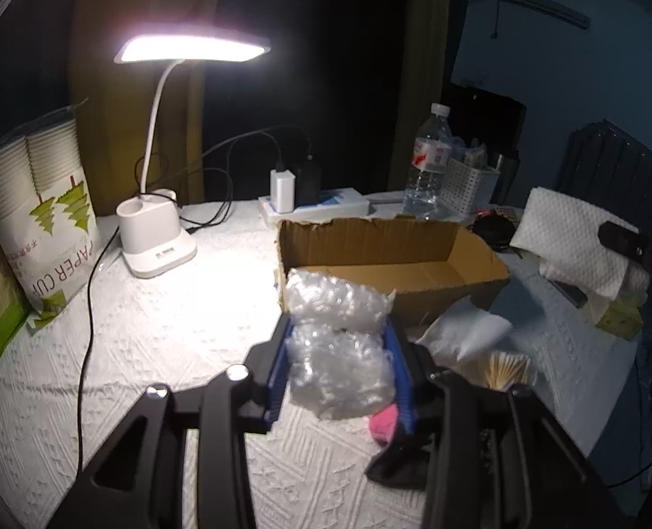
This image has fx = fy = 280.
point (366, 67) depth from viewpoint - 31.1 in
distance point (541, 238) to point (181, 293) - 13.9 in
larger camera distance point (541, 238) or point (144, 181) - point (144, 181)
